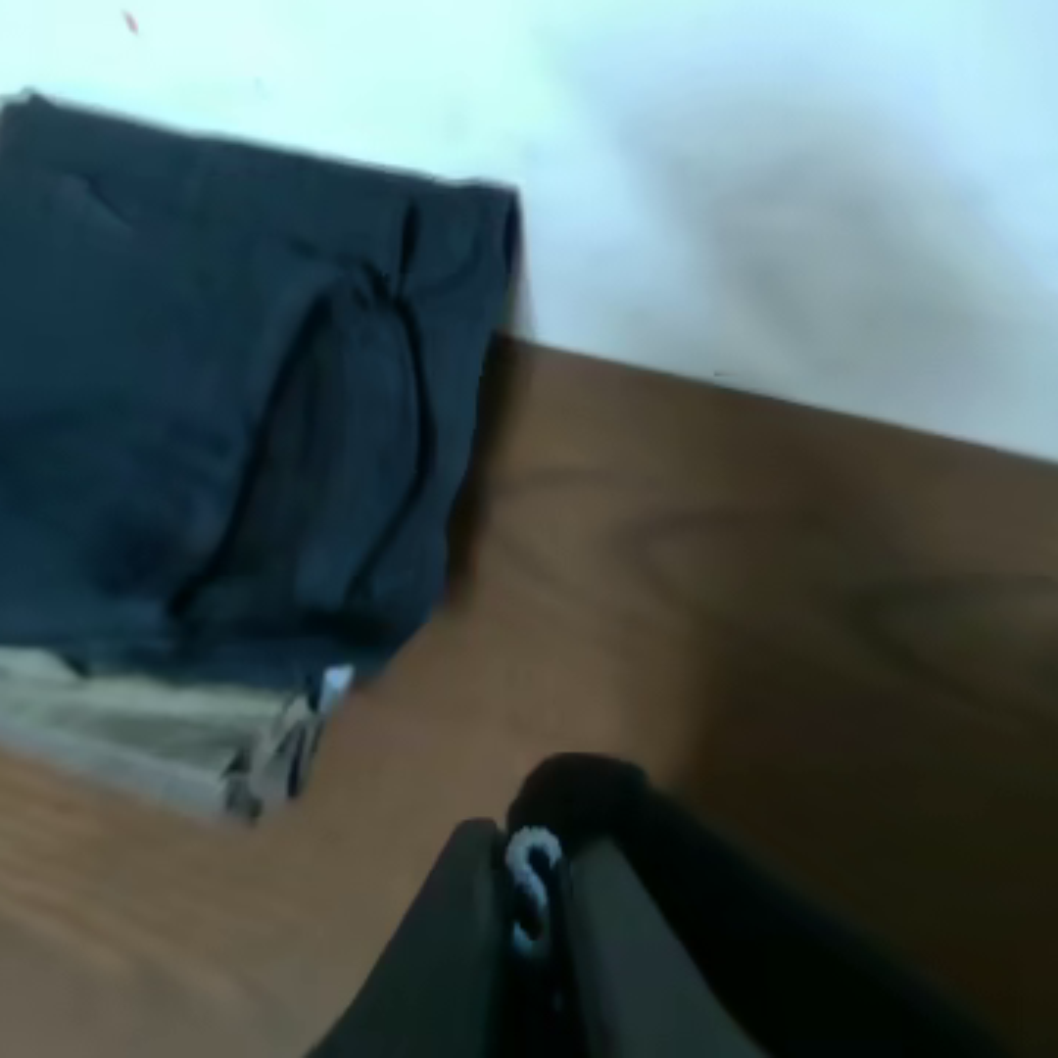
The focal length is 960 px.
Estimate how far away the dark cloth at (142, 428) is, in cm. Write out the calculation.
Actual size ≈ 23.0 cm
Endpoints: (96, 665), (199, 138)
Size in pixels = √((199 - 96)² + (665 - 138)²) = 537 px
Depth = focal length × actual size / size in pixels = 960 × 23.0 / 537 = 41.1 cm
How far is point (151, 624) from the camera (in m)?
0.37
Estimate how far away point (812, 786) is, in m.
0.41
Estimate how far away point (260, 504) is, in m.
0.40
